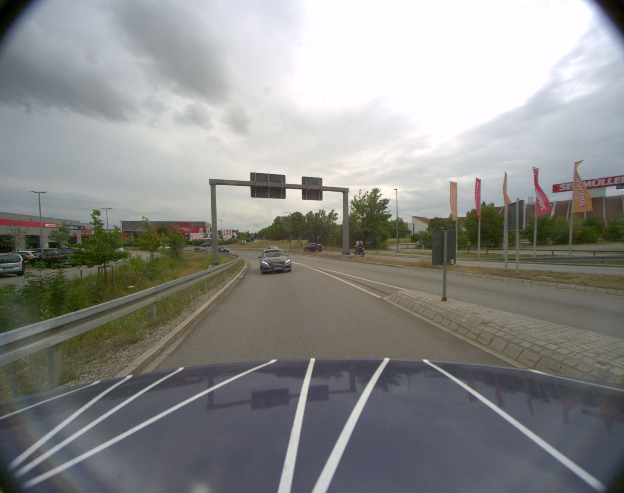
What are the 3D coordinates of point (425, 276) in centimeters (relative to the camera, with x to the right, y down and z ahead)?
(511, 124, 993)

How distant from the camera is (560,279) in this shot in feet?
25.8

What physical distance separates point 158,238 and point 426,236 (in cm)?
4196

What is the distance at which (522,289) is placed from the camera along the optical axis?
22.9ft

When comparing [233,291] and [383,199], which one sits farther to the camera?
[383,199]

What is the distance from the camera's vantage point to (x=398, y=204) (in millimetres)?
28307

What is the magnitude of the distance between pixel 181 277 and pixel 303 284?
73.7 feet

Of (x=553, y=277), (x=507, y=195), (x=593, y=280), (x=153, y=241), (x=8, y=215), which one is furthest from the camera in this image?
(x=8, y=215)

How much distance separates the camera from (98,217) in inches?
613

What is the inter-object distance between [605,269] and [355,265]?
40.4 feet

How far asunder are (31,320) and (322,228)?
46319 millimetres

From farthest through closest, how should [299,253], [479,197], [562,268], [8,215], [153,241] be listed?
1. [8,215]
2. [299,253]
3. [153,241]
4. [479,197]
5. [562,268]

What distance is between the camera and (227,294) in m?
8.22

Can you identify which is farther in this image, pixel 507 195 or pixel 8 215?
pixel 8 215

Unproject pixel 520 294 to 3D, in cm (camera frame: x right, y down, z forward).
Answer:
(601, 132, 636)

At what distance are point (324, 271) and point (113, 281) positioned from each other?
1549cm

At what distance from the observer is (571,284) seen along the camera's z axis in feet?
23.4

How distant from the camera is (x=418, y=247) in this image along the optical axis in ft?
135

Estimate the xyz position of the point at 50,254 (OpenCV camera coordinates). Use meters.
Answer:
(-26.51, 0.54, 22.12)

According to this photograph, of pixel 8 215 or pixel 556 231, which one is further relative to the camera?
pixel 556 231

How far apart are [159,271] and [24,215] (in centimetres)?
3718

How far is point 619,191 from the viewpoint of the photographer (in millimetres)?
6203

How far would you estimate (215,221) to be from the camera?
16909mm
